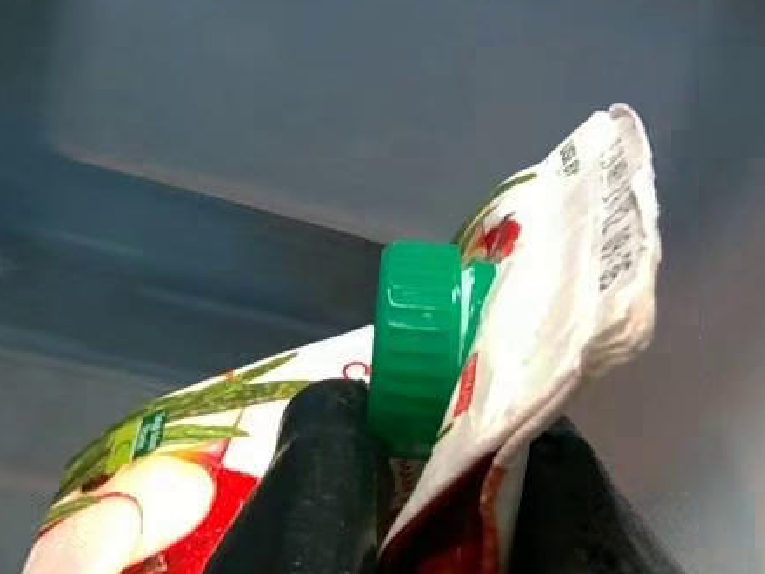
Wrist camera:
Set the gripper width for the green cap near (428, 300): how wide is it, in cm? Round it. 1
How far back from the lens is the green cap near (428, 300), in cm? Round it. 8
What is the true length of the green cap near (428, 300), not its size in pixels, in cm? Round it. 3
